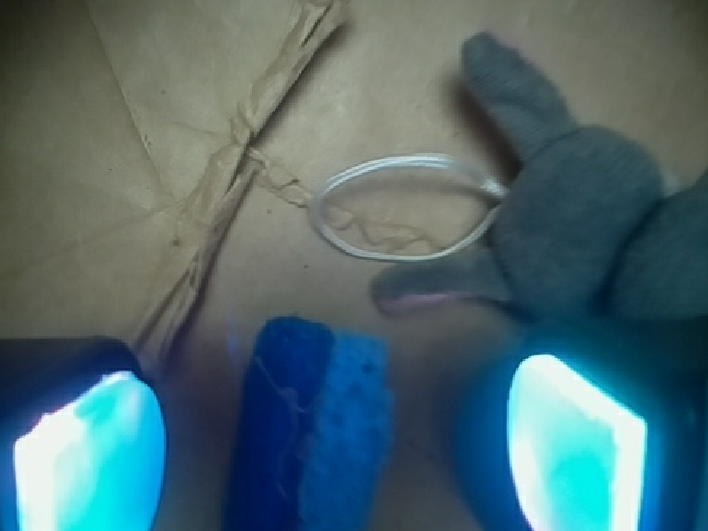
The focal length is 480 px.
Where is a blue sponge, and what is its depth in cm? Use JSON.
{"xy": [307, 426], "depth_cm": 8.0}
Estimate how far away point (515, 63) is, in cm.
8.4
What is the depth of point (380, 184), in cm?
10.4
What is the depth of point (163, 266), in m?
0.102
